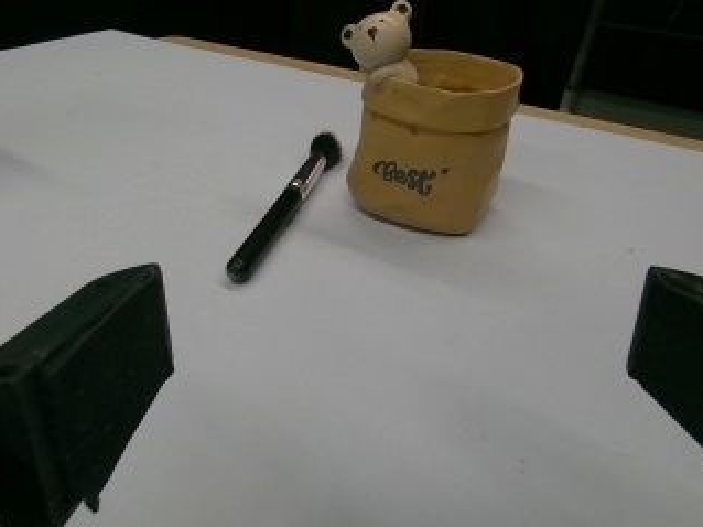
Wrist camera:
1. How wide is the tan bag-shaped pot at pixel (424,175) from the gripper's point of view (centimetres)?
7.1 cm
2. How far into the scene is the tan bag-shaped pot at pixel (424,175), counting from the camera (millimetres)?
235 mm
